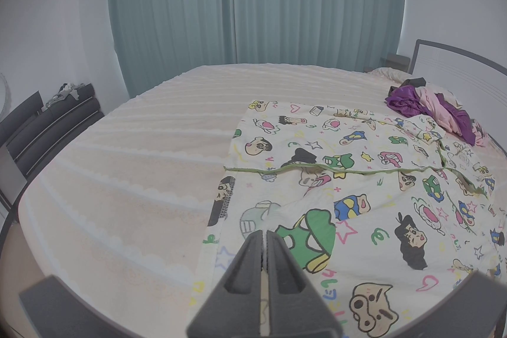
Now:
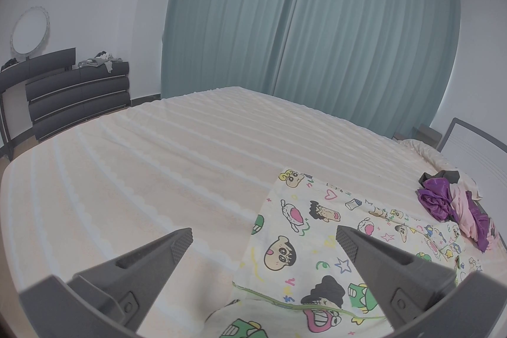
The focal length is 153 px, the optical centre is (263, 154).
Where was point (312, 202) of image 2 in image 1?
[280, 116]
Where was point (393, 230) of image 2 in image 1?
[360, 123]
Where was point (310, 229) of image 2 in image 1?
[281, 130]
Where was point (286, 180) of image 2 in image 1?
[255, 107]
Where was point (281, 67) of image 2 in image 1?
[237, 35]
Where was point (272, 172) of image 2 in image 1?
[243, 108]
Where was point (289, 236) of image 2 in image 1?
[263, 136]
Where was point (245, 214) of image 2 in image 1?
[226, 133]
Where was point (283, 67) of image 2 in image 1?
[239, 34]
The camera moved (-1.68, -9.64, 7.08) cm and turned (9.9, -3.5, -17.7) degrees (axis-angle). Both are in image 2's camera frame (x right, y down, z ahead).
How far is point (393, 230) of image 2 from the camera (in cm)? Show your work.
Match in image 1: (360, 123)
Lens distortion: too large to triangulate
Depth by eye ≈ 22.5 cm
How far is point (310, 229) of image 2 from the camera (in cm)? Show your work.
Match in image 1: (281, 130)
Lens distortion: too large to triangulate
Depth by eye ≈ 21.3 cm
